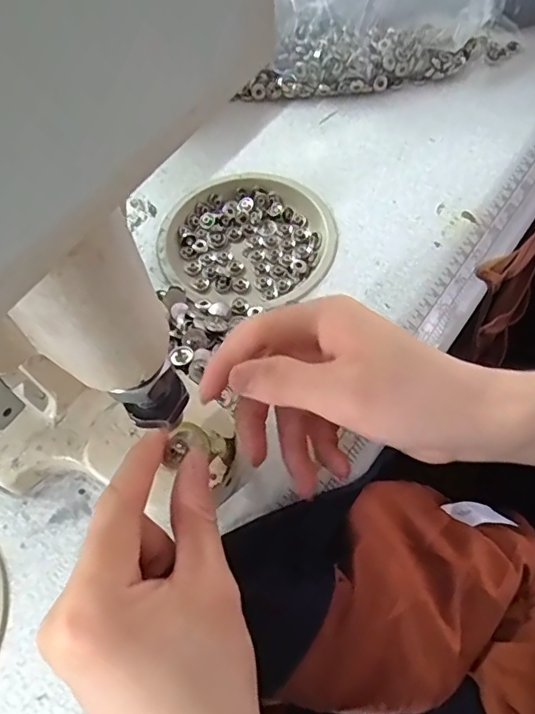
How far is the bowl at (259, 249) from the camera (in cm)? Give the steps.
Edge pixels: (157, 241), (338, 241)
Real size ≈ 12.7 cm
Size in the image = 338 − 157 = 181 px
Focal length ≈ 550 px
Distance = focal length × real size / size in the image = 550 × 12.7 / 181 = 38.6 cm
